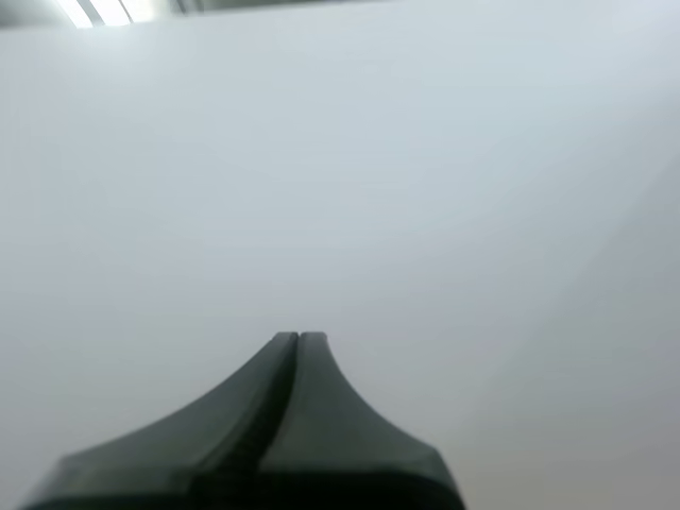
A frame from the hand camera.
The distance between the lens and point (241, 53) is 562mm.
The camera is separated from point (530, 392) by 488mm.
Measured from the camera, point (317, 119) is 548mm away.
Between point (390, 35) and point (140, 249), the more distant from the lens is point (390, 35).
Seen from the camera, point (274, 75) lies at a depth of 557mm.
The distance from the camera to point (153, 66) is 551mm.
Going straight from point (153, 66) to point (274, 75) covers 163mm.
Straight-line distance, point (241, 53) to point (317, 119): 142mm.
